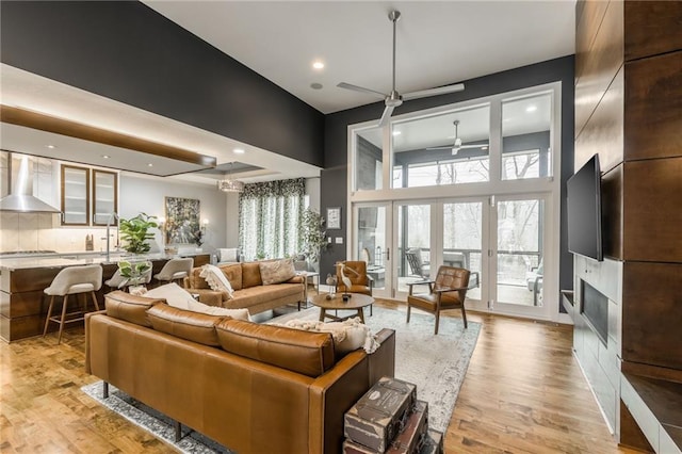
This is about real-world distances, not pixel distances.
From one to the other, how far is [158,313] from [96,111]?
3.00 metres

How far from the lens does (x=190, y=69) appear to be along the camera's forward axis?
12.8 ft

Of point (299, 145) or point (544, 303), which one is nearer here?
point (544, 303)

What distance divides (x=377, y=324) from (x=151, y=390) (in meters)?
2.95

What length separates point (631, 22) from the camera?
194 centimetres

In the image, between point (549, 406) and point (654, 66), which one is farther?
point (549, 406)

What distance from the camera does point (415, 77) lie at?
5008 mm

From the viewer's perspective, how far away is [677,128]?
1.80 m

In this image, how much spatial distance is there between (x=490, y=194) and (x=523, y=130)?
124 centimetres

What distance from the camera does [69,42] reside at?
285 centimetres

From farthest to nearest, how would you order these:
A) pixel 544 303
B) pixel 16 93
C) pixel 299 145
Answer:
pixel 299 145 > pixel 544 303 > pixel 16 93

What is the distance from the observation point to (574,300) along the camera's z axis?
330cm

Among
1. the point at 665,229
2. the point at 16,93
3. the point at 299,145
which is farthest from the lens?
the point at 299,145

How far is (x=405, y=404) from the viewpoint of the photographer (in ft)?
5.10

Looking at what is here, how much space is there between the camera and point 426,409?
5.58 ft

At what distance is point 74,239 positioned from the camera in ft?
21.2

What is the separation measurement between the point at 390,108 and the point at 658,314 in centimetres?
319

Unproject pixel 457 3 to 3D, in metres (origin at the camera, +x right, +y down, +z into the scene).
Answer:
(1.33, -2.54, 3.39)

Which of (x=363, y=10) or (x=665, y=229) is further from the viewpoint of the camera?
(x=363, y=10)

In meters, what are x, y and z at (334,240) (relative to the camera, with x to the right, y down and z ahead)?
(-0.15, 0.30, 6.65)

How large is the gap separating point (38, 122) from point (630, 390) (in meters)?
5.93

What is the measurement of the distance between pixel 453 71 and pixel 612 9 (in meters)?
2.86

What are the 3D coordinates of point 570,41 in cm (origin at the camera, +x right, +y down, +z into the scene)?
(314, -254, 408)
